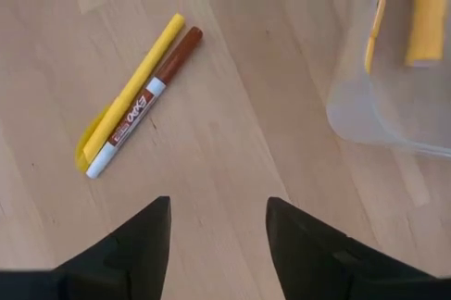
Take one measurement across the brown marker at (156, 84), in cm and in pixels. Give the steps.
Physical span ≈ 13.7 cm
Opposite edges: (87, 175), (199, 29)
Apparent span = √((199 − 87)² + (175 − 29)²) = 184 px
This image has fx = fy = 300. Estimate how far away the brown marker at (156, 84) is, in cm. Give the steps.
Distance = focal length × physical span / apparent span = 300 × 13.7 / 184 = 22.3 cm
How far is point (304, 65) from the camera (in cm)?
22.1
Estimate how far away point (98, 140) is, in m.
0.224
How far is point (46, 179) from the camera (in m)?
0.236
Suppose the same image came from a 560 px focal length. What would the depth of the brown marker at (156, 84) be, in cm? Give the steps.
Distance = focal length × physical span / apparent span = 560 × 13.7 / 184 = 41.7 cm
